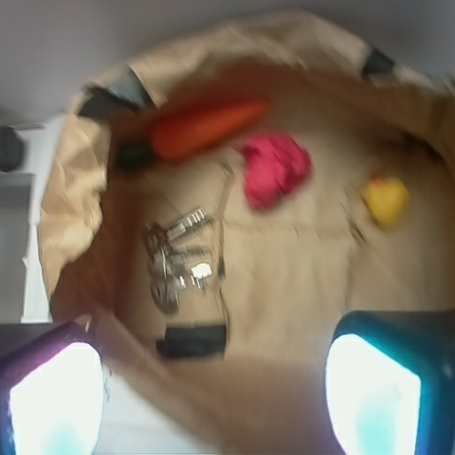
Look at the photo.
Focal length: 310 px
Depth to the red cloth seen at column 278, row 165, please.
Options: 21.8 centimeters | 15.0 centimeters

21.8 centimeters

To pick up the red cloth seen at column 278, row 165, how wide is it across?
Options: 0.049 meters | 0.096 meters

0.049 meters

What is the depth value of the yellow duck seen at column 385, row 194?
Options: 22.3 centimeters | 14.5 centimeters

22.3 centimeters

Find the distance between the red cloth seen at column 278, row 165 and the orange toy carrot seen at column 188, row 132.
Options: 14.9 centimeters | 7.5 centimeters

7.5 centimeters

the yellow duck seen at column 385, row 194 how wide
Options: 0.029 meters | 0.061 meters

0.029 meters

